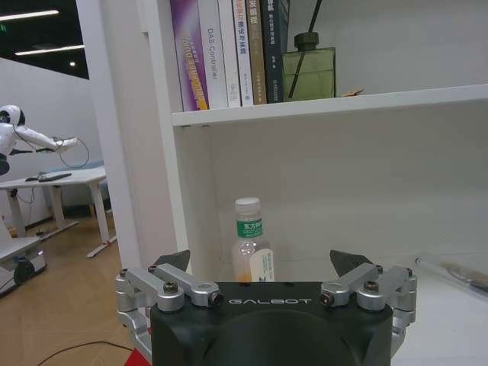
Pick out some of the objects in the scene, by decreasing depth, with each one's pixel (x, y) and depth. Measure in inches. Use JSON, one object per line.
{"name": "white table", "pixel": [92, 178], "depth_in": 111.4}
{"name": "green glass diffuser bottle", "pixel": [309, 71], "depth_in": 19.8}
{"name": "clear plastic bottle", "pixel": [252, 255], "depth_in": 18.3}
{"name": "white book", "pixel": [213, 51], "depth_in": 18.0}
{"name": "purple book", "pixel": [184, 13], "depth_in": 17.8}
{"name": "brown book", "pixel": [257, 67], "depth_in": 17.8}
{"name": "white book", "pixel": [226, 14], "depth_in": 17.4}
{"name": "white book", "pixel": [240, 17], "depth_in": 17.3}
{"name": "white table", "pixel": [450, 328], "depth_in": 17.3}
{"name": "dark blue book", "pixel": [274, 13], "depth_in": 17.2}

